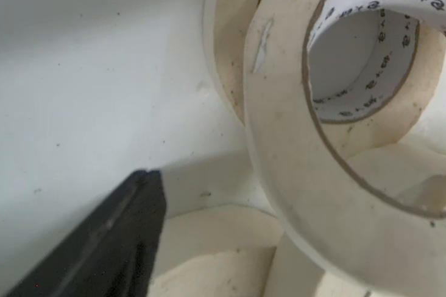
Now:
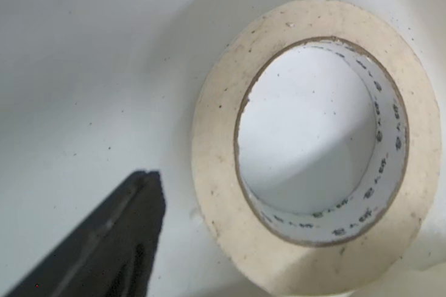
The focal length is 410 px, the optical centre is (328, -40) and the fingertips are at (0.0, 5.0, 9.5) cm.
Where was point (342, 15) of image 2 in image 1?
out of view
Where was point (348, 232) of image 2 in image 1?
[355, 114]
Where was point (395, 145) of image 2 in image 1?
[402, 43]
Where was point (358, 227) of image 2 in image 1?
[364, 111]
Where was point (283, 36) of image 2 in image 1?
out of view
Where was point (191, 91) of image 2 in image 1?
out of view
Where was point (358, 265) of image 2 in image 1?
[364, 139]
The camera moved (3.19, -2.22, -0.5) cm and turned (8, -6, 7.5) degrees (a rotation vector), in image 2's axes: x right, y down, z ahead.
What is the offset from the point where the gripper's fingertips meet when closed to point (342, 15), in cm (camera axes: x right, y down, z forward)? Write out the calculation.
Same point in image 1: out of view, so can't triangulate
Depth by eye ≈ 18.8 cm
Right of the camera = (x - centre x) · depth / focal length = (342 - 328) · 18.8 / 410 = 0.6 cm
Down from the camera = (y - centre y) · depth / focal length = (15 - (-40)) · 18.8 / 410 = 2.5 cm
From the fingertips = (right, down, depth) - fingertips = (0.6, 2.5, 18.8) - (0.0, 5.0, 9.5) = (0.6, -2.5, 9.3) cm
Between the fingers? no
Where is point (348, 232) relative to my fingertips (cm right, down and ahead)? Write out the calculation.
Same point in image 1: (355, 114)
Lens distortion: small
Corrected for the turn = (355, 114) rotated by (-8, 6, -7.5) degrees = (427, 178)
Disparity in x = 427 - 348 = 79 px
Pixels from centre = 427 - 328 = 99 px
Depth = (focal length · move right - pixels from centre · move ahead) / disparity = (410 · 3.19 - 99 · (-0.5)) / 79 = (1307.9 - (-49.5)) / 79 = 1357.4 / 79 = 17.2 cm
Right of the camera ≈ 0.9 cm
Down from the camera ≈ 10.7 cm
From the fingertips = (right, down, depth) - fingertips = (0.9, 10.7, 17.2) - (0.0, 5.0, 9.5) = (0.9, 5.7, 7.7) cm
Between the fingers? no
